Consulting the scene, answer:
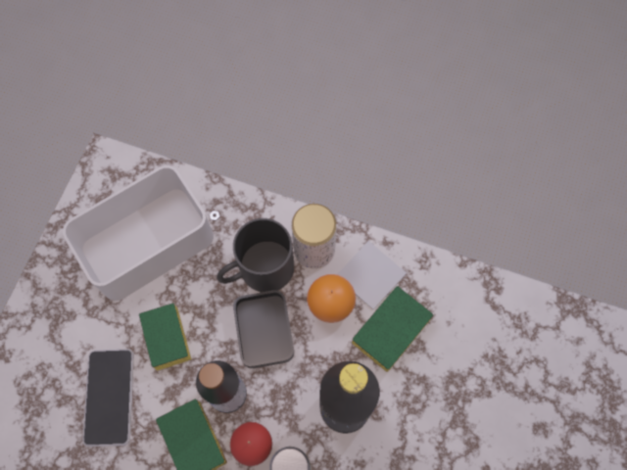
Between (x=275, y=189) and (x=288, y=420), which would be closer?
(x=288, y=420)

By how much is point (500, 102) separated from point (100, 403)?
1536 millimetres

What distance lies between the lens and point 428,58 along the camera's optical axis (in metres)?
2.24

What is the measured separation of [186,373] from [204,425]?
96 mm

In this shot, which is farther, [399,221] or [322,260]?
[399,221]

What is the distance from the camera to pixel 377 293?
3.777ft

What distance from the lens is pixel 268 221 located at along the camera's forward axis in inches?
43.05

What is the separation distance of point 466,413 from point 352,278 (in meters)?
0.27

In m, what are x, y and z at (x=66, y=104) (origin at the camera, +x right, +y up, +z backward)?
(-0.737, 0.390, -2.196)

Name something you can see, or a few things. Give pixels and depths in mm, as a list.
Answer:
- can (313, 235): 1060 mm
- tray (263, 329): 1136 mm

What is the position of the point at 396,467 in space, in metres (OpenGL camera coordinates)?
(0.120, -0.338, -1.070)

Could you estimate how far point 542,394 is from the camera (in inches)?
43.42

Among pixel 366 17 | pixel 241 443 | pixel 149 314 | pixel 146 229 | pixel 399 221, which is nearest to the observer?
pixel 241 443

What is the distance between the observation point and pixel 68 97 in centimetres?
220.4

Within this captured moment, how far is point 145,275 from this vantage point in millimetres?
1131

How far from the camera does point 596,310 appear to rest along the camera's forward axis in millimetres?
1144

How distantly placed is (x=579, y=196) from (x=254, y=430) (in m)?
1.39

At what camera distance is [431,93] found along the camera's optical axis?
219.7 cm
